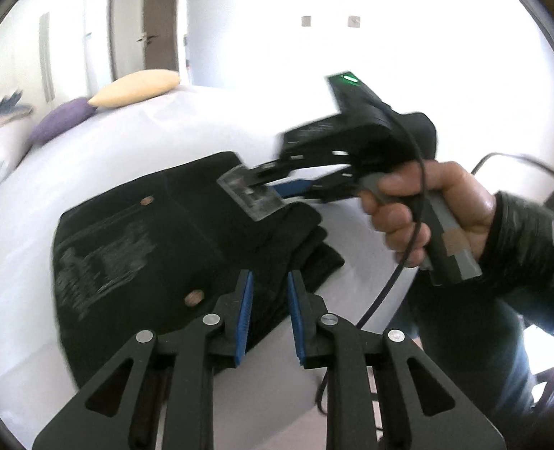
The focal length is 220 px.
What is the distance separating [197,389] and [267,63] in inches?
70.42

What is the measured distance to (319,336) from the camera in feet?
0.233

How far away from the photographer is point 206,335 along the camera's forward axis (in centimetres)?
6.7

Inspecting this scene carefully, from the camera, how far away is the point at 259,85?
4.923 ft

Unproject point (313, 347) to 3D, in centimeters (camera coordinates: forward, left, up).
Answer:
(6.6, -1.2, -4.2)

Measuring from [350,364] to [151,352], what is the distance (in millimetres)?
64

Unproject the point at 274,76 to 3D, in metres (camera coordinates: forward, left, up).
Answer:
(1.346, 0.010, 1.076)

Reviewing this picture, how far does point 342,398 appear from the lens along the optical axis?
0.138 ft

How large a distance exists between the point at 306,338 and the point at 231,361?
2.7cm

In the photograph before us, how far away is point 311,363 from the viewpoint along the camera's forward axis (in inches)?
2.52

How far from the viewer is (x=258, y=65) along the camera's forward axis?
139.7cm

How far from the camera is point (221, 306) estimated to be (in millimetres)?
87

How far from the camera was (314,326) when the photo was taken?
75mm

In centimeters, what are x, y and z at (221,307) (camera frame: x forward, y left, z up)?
(8.7, 2.3, -3.5)

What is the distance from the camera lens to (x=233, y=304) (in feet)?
0.288

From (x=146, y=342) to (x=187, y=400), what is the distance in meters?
0.031
